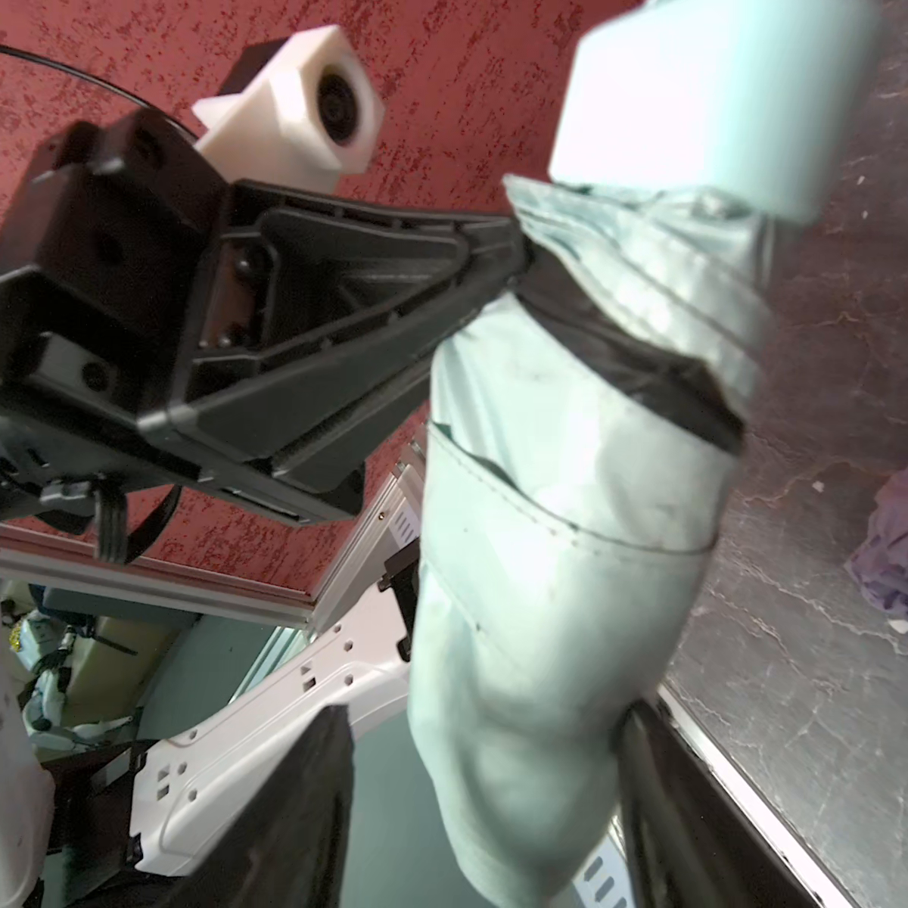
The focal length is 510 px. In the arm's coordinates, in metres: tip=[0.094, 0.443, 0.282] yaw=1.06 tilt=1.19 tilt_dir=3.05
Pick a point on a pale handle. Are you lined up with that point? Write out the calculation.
Pale handle: at (703, 85)
Where the gripper would land if it went straight down: (854, 767)
Offset right in the image ≈ 0.073 m (measured parallel to the ground, though from here the point appears left of the landing spot)
Offset up in the image ≈ 0.065 m
Image right, in the arm's axes = (cos(yaw), sin(yaw)) = (cos(1.06), sin(1.06)) = (0.489, 0.872)
Image up, in the arm's axes = (-sin(yaw), cos(yaw)) = (-0.872, 0.489)
Move = offset right * image right + offset up * image up = 0.073 * (0.489, 0.872) + 0.065 * (-0.872, 0.489) = (-0.021, 0.095) m
Goal = tip + move = (0.094, 0.443) + (-0.021, 0.095) = (0.073, 0.538) m
Distance to move = sqrt((-0.021)^2 + 0.095^2) = 0.097 m
Lined up (within 0.02 m)? 0.097 >= 0.02, so no
